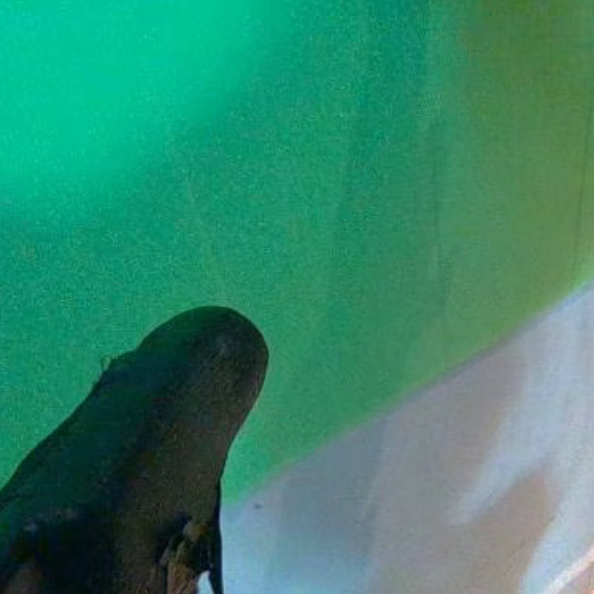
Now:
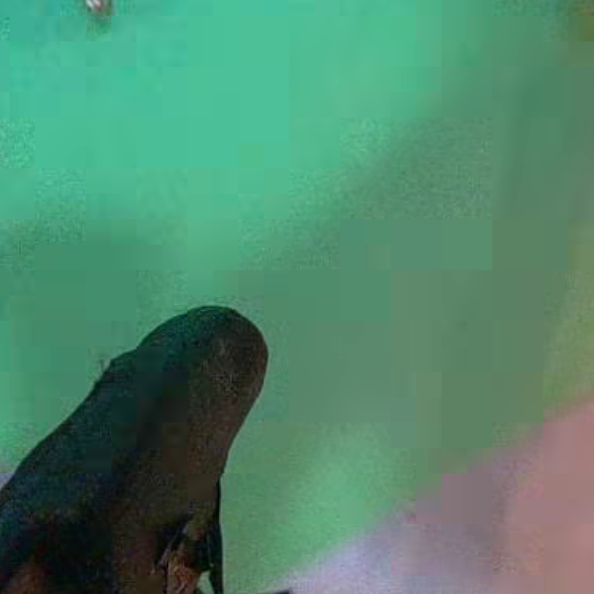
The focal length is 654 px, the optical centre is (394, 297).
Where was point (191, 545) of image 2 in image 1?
on the gripper
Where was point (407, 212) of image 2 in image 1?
[237, 196]
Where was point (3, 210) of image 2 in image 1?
out of view
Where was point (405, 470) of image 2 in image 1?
[253, 456]
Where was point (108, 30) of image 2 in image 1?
out of view
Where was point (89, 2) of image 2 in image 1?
out of view
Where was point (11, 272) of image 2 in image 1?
out of view
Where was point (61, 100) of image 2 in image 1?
out of view
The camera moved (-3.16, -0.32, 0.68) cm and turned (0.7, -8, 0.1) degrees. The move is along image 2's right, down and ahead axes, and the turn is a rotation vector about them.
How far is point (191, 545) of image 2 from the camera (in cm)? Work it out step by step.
In image 1: it moves with the camera, so can't triangulate
Estimated depth ≈ 7.7 cm
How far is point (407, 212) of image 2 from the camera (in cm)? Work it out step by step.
In image 1: (237, 196)
Lens distortion: small
Corrected for the turn = (237, 196) rotated by (-0.7, 8, -0.1) degrees = (331, 207)
Parallax in x = 331 − 407 = -76 px
Pixels from centre = 331 − 394 = -63 px
Depth = (focal length × move right − pixels from centre × move ahead) / parallax = (654 × (-3.16) − (-63) × 0.68) / (-76) = (-2066.64 − (-42.84)) / (-76) = -2023.8 / (-76) = 26.6 cm
